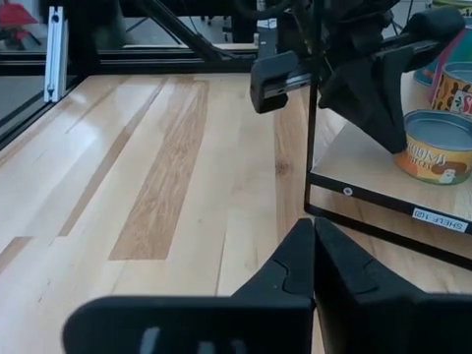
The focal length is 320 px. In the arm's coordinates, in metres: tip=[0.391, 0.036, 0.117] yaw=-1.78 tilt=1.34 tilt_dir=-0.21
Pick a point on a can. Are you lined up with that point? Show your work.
Can: pixel (446, 139)
Where the gripper would land if lowered straight down: below the picture
Gap right in the picture ≈ 0.124 m
Gap up in the picture ≈ 0.151 m
Picture right, in the arm's axes = (cos(yaw), sin(yaw)) = (cos(-1.78), sin(-1.78)) = (-0.208, -0.978)
Picture up, in the arm's axes = (-sin(yaw), cos(yaw)) = (0.978, -0.208)
Move = gap right · picture right + gap up · picture up = 0.124 · (-0.208, -0.978) + 0.151 · (0.978, -0.208) = (0.122, -0.153) m
Target = tip + move = (0.391, 0.036) + (0.122, -0.153) = (0.513, -0.117) m
Distance to move = √(0.122² + (-0.153)²) = 0.196 m
Lined up (within 0.02 m)? 0.196 ≥ 0.02, so no
